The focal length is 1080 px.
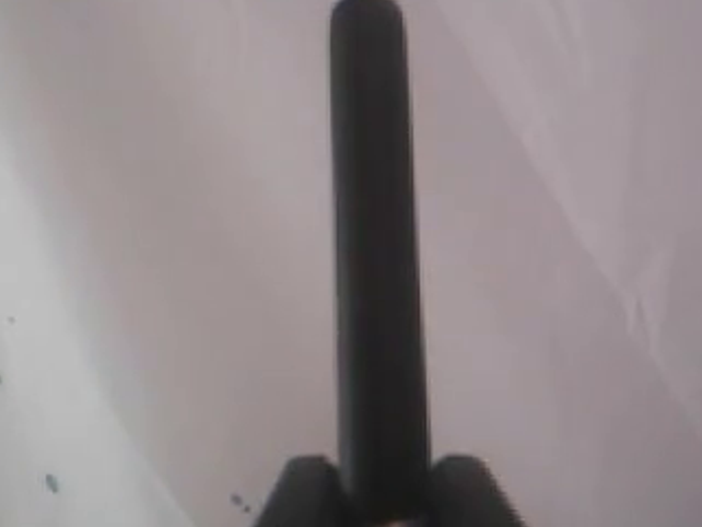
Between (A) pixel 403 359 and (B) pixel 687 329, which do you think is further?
(B) pixel 687 329

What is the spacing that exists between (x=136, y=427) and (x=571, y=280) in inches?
9.50

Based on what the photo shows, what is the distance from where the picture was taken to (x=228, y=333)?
53.0 centimetres

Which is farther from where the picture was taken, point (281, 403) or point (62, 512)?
point (62, 512)

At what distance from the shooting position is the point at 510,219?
0.475 m

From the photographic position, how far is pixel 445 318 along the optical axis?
49.9 cm

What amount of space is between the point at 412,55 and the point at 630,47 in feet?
0.297

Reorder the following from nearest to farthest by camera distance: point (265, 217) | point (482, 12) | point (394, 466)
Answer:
1. point (394, 466)
2. point (482, 12)
3. point (265, 217)

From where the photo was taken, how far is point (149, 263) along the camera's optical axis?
1.732ft

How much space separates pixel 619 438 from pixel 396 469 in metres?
0.414

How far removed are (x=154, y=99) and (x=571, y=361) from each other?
0.226 metres

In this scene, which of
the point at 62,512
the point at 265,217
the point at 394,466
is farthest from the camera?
the point at 62,512

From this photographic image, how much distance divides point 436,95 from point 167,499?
0.265 m

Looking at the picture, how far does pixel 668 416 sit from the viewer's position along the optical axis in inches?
19.23

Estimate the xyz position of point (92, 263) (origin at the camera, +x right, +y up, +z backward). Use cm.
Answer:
(-12.8, 0.0, -53.8)

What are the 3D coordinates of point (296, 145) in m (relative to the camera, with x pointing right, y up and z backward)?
(-0.025, 0.053, -0.486)

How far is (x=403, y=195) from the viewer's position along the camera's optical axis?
0.119 metres

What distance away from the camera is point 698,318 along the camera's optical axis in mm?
468

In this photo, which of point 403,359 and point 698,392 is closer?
point 403,359

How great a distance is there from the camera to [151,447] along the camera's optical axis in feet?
1.863

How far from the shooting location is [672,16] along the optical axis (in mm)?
428

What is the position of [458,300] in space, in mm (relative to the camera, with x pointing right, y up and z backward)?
(49, -17, -494)

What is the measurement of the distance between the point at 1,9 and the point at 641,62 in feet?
0.950
